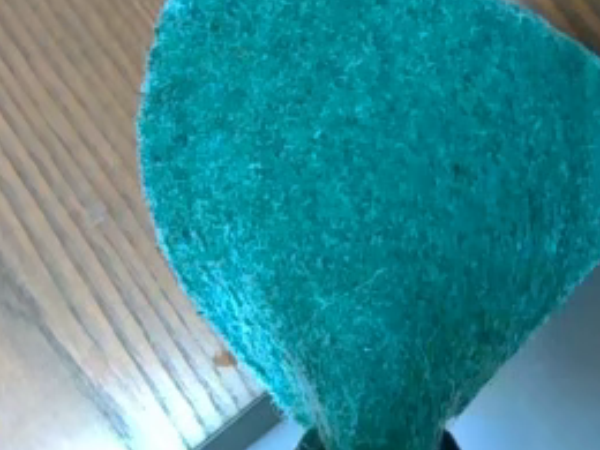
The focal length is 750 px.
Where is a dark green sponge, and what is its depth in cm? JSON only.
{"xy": [405, 158], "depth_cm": 8.4}
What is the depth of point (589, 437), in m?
0.220
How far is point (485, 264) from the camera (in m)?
0.083
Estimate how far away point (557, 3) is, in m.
0.242
